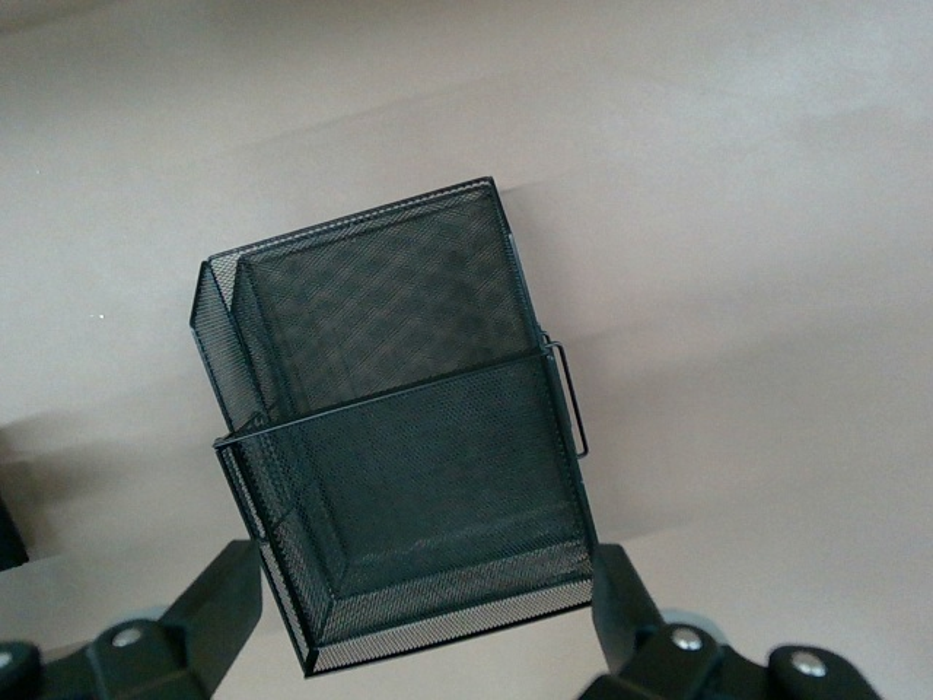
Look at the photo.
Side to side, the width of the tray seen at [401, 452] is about 253 millimeters.
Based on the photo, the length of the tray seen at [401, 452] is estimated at 367 millimeters.
